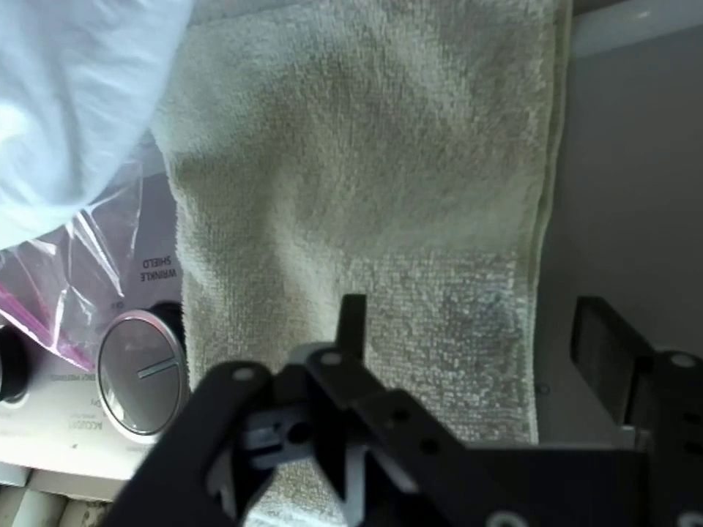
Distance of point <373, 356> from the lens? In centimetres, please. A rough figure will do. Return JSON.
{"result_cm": 19}
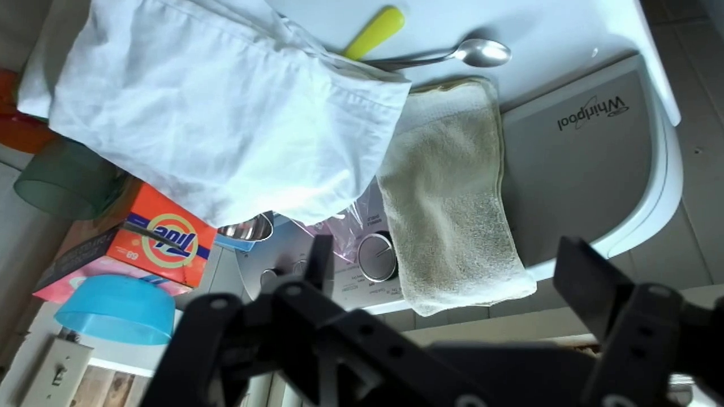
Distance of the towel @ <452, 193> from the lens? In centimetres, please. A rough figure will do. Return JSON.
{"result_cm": 49}
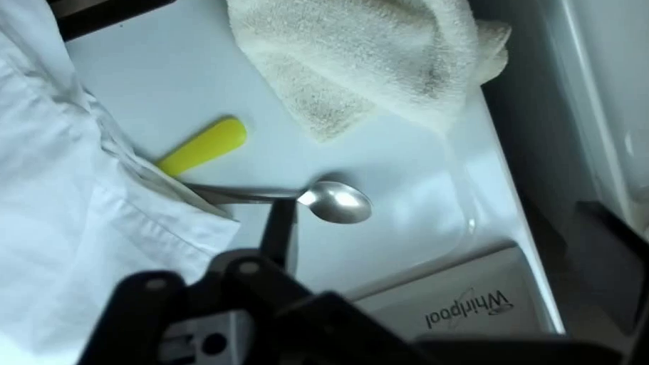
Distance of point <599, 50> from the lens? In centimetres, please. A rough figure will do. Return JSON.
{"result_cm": 36}
